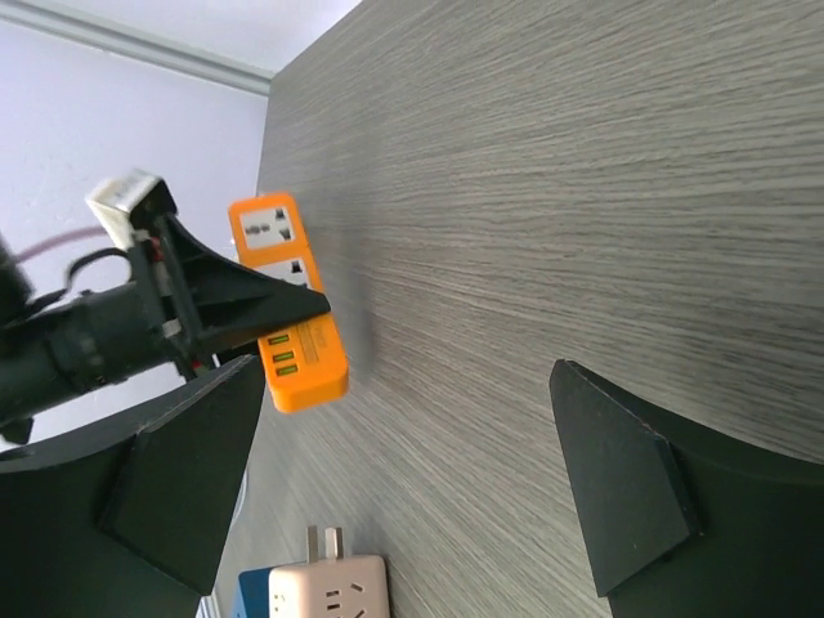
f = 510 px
### How far are the gripper fingertips from the orange power strip?
163 millimetres

### how far left or right do the fingers have to go to be in line with the plug near (339, 586)
38 millimetres to the left

